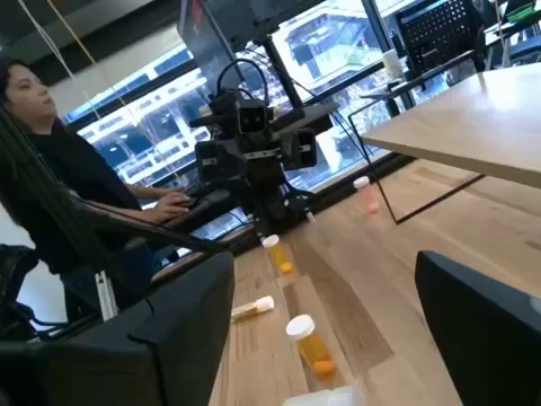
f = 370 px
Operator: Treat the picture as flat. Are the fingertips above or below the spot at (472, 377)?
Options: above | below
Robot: above
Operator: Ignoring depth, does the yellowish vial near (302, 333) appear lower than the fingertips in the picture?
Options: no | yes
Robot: yes
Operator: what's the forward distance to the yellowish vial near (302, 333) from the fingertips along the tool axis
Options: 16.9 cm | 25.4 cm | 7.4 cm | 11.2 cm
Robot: 16.9 cm
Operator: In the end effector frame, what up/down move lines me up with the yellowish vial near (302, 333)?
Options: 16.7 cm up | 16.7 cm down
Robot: 16.7 cm down
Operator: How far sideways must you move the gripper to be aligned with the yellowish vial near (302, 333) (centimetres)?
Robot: 0.5 cm left
